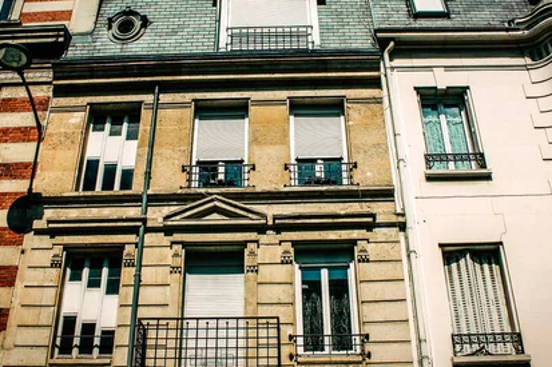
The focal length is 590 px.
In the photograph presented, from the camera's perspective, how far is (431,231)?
10739mm

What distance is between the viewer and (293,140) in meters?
12.1

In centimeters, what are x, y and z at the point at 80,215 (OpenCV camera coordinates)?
(-367, 60, 1123)

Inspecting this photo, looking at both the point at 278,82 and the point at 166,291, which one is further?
the point at 278,82

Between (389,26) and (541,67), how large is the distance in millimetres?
3350

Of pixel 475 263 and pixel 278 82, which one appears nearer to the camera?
pixel 475 263

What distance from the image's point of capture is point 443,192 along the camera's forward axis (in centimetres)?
1111

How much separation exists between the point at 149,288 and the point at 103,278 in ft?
3.28

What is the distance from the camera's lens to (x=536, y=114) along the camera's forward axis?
11.8 meters

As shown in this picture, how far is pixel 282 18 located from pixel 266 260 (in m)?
6.07

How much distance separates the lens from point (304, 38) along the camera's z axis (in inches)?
523

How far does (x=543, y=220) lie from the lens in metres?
10.7

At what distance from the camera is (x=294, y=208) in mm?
11141

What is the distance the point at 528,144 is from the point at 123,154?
8.05 m

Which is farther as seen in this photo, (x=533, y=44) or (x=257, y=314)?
(x=533, y=44)

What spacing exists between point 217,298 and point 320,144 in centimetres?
370

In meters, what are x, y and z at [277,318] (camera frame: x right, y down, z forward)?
(0.02, 2.23, 9.97)

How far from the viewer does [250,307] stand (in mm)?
10301

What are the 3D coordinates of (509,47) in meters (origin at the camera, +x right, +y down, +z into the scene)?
(5.05, -2.94, 12.67)

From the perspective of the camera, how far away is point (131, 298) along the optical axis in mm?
10386

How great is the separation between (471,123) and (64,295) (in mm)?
8453
